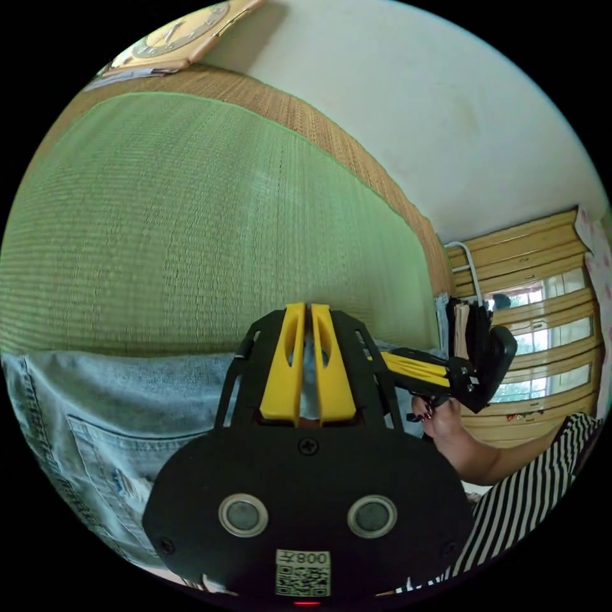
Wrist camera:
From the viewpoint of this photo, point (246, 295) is 207 mm away.
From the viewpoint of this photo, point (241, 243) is 211 mm away.
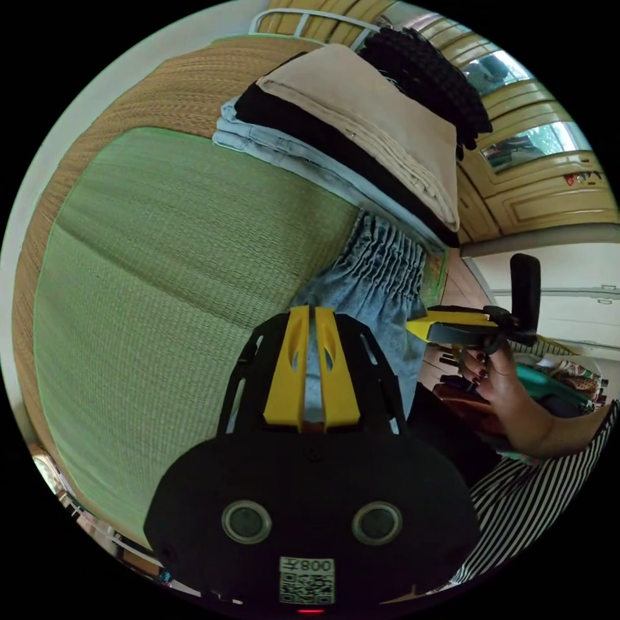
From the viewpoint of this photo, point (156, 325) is 187 mm away.
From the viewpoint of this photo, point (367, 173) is 196 mm away.
